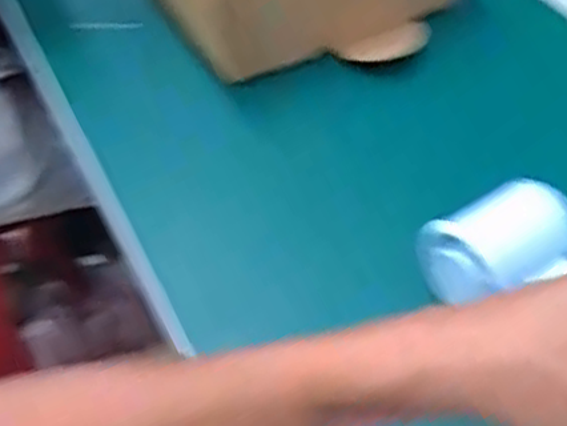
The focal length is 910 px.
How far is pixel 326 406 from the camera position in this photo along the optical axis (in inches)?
12.83

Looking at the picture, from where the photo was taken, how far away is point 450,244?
1.440ft

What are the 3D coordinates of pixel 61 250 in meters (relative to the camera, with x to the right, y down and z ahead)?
(-0.339, 0.058, 1.439)

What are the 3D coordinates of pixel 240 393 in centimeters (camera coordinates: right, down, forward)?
(-1.5, 6.5, 33.5)

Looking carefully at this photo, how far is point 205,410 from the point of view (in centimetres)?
33.8

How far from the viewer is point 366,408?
32.4 cm

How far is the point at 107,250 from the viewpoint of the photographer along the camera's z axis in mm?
1499

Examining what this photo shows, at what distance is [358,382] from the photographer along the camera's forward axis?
31.8 cm

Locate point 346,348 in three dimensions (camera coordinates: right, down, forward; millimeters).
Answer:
(23, 48, 325)

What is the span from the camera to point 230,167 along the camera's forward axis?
34.07 inches

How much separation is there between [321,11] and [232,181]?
0.30 m

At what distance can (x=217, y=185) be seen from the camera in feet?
2.94

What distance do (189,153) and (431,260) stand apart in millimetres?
463

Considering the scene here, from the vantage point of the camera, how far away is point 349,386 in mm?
320

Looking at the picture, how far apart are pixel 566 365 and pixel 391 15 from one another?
38.4cm
